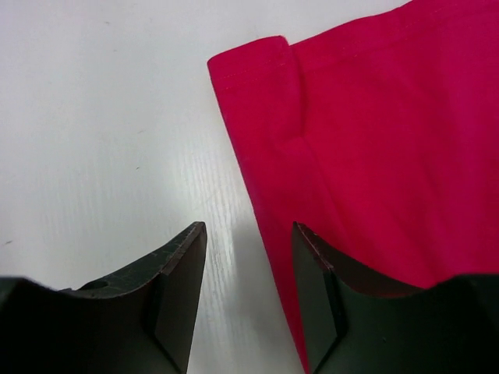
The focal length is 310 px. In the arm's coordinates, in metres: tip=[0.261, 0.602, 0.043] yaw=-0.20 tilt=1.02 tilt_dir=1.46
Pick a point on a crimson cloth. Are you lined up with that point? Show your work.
Crimson cloth: pixel (362, 125)
Where the gripper would land if it went straight down: (255, 229)
Error right in the picture ≈ 0.062 m
Error up in the picture ≈ 0.057 m
Picture right, in the arm's axes = (cos(yaw), sin(yaw)) = (cos(-0.20), sin(-0.20)) = (0.980, -0.199)
Picture up, in the arm's axes = (-sin(yaw), cos(yaw)) = (0.199, 0.980)
Move = error right × picture right + error up × picture up = 0.062 × (0.980, -0.199) + 0.057 × (0.199, 0.980) = (0.072, 0.044) m
Target = tip + move = (0.261, 0.602) + (0.072, 0.044) = (0.333, 0.646) m
Length of the move = √(0.072² + 0.044²) = 0.084 m
Lined up (within 0.02 m)? 0.084 ≥ 0.02, so no
